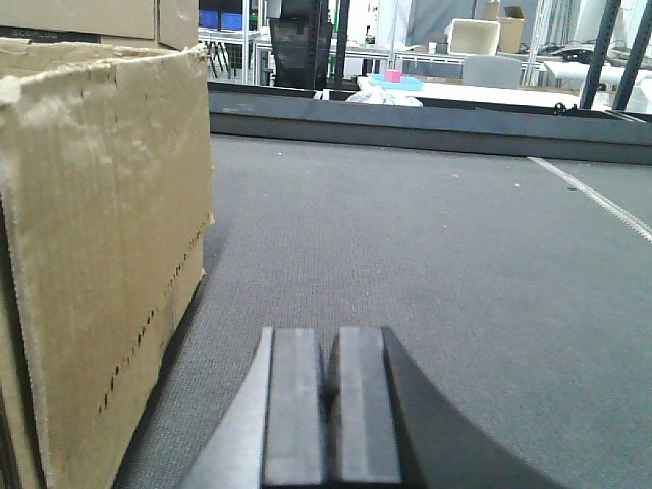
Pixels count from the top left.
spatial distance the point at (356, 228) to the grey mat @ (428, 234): 8.5 cm
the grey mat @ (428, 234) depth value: 59.5 cm
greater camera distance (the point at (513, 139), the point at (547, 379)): the point at (513, 139)
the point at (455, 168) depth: 88.5 cm
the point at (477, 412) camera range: 32.8 cm
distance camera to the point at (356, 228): 60.0 cm
